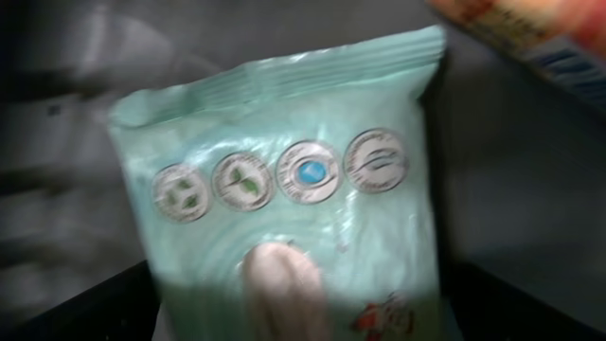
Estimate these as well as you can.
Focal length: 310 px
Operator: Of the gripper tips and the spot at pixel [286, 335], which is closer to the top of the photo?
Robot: the gripper tips
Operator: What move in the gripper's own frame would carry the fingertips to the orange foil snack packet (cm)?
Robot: right: 4.9, then up: 7.0, then back: 0.4
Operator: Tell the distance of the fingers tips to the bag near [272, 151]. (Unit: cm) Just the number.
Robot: 4.5
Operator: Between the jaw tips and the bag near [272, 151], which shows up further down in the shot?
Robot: the jaw tips
